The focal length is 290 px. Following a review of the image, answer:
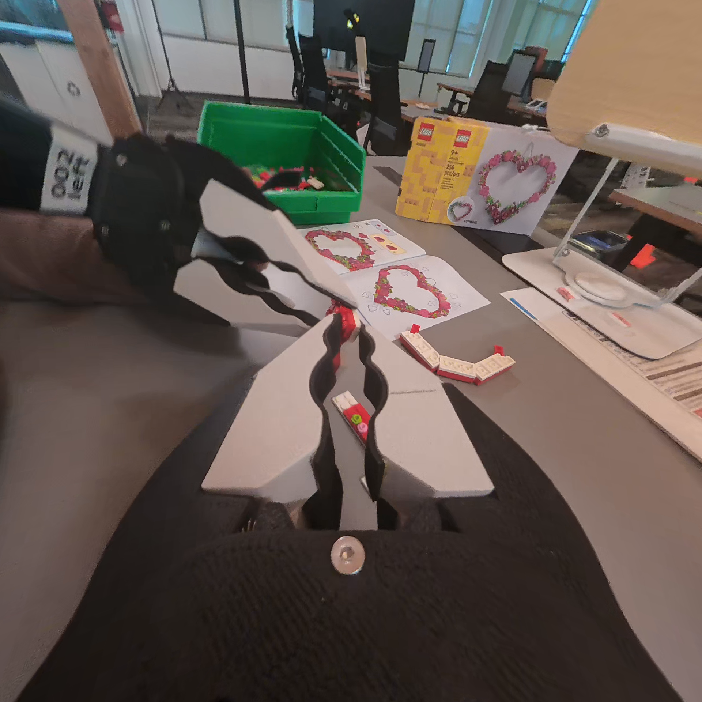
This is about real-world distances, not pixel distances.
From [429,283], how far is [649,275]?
3.045 m

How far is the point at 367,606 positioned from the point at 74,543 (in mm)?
198

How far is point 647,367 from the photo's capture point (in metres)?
0.310

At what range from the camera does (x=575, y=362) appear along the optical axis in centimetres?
30.5

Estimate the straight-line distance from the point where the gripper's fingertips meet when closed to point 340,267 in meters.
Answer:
0.240

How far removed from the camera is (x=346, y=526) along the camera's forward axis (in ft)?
0.583

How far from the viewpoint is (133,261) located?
0.559 ft

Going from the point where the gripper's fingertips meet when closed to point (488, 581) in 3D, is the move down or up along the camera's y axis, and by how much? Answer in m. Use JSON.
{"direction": "down", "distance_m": 0.050}

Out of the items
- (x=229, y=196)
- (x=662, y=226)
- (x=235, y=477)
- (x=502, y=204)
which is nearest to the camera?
(x=235, y=477)

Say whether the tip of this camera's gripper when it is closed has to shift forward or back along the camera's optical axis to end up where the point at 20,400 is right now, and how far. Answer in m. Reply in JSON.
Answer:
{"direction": "forward", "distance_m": 0.055}

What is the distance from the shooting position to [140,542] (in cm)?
5.6

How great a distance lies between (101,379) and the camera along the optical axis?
228 millimetres

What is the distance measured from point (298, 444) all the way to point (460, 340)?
0.269 m

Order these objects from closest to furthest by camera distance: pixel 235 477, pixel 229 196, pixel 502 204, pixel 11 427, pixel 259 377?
pixel 235 477
pixel 259 377
pixel 229 196
pixel 11 427
pixel 502 204

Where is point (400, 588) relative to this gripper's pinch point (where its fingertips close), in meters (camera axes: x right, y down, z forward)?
(0.008, 0.051, -0.107)

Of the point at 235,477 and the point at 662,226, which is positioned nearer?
the point at 235,477

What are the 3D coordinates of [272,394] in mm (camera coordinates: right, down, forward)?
(-24, 13, 91)

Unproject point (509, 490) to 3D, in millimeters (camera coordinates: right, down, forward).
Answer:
(34, 30, 64)

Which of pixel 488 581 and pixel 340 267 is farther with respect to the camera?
pixel 340 267

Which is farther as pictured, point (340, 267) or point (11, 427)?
point (340, 267)

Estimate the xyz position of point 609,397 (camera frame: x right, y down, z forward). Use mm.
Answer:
(241, 44, 275)

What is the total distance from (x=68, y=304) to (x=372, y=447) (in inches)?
13.78

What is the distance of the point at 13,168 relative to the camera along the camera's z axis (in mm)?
121

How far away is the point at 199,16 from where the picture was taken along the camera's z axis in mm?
4757

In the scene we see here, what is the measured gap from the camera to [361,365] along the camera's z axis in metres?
0.269

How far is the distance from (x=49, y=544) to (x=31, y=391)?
0.388ft

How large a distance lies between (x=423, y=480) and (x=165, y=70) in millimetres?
7336
